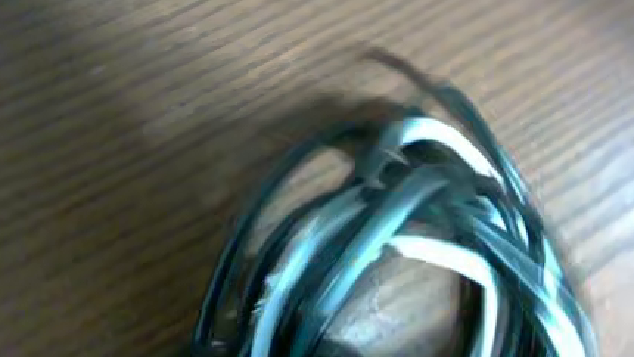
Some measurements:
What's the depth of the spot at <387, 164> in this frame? 12.5 cm.
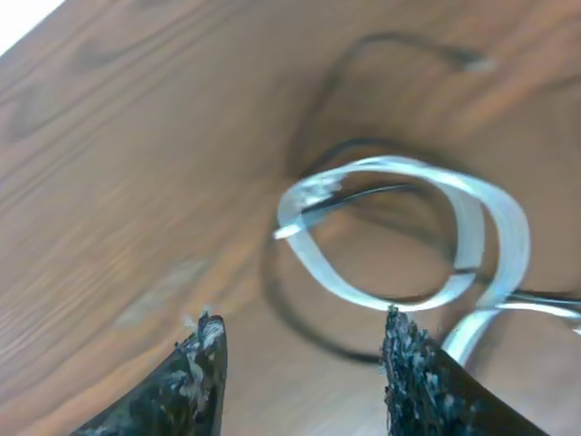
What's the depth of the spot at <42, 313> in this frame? 32.0 cm.
